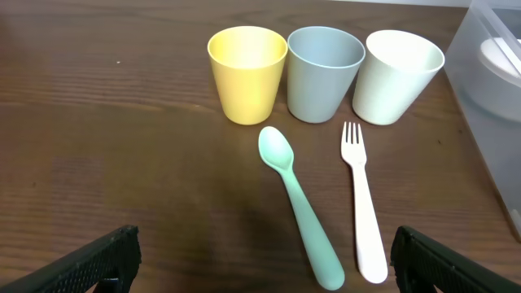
Query: To centre the pale round cup at pixel (411, 57) in the frame, would a right or left pan of the camera help?
Options: left | right
Result: right
Query: In a Cartesian frame with y pointing up over the image, would subtracting the y of the white fork at pixel (371, 260) from the y of the pale round cup at pixel (411, 57) give a negative or positive number?
Options: negative | positive
Result: positive
Query: To move the container at pixel (483, 53) farther from the middle of the picture, which way would it have to go, left or right?
Options: right | left
Result: right
